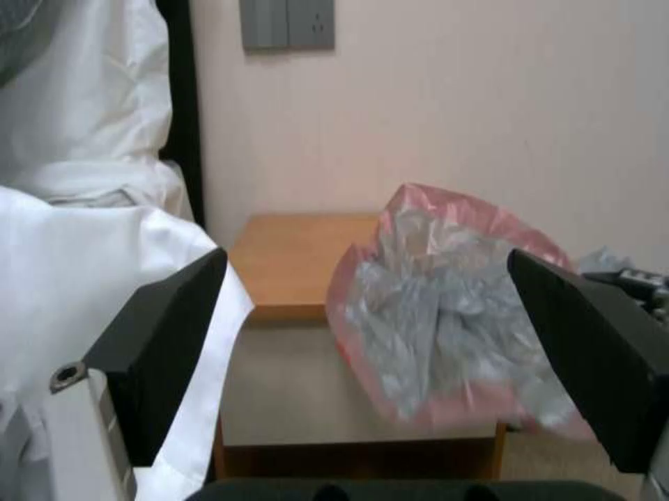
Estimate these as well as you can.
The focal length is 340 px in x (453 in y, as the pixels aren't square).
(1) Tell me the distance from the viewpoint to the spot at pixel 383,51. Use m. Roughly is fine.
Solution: That's 0.64 m.
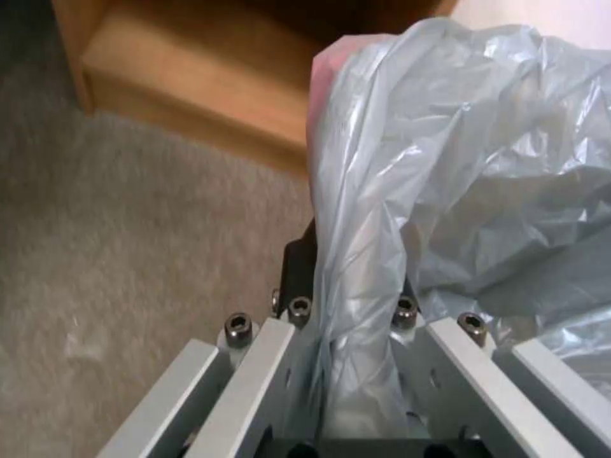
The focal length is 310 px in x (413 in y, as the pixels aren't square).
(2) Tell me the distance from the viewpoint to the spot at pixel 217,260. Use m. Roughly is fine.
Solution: That's 0.39 m.
